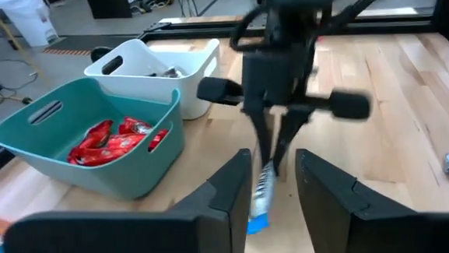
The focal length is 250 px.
How far forward is the teal basket at pixel (47, 127), measured from the fingertips along where the gripper points in cm?
approx. 22.4 centimetres
The teal basket at pixel (47, 127) left of the gripper? Write 1 for yes and 0 for no.
1
